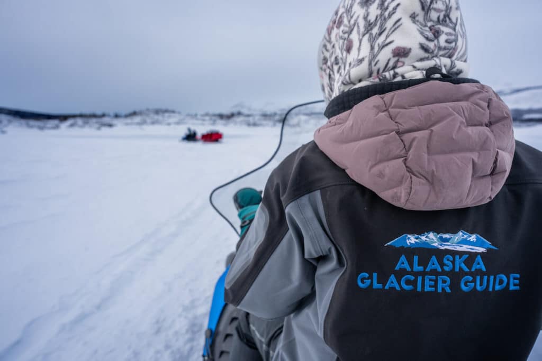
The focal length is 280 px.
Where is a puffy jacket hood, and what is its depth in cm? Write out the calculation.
Position in the image: (425, 145)
Endpoints: (316, 142), (514, 145)
Size in pixels = √((514 - 316)² + (145 - 142)²) = 198 px
Physical size ≈ 34.1 cm
Distance from the camera = focal length × physical size / size in pixels = 280 × 34.1 / 198 = 48.2 cm
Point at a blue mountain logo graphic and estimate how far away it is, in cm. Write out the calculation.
Position in the image: (444, 241)
Endpoints: (387, 243), (497, 249)
Size in pixels = √((497 - 387)² + (249 - 243)²) = 110 px
Physical size ≈ 21.1 cm
Distance from the camera = focal length × physical size / size in pixels = 280 × 21.1 / 110 = 53.7 cm
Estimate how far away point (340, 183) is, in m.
0.547
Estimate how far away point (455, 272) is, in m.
0.540
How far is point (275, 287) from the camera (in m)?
0.677
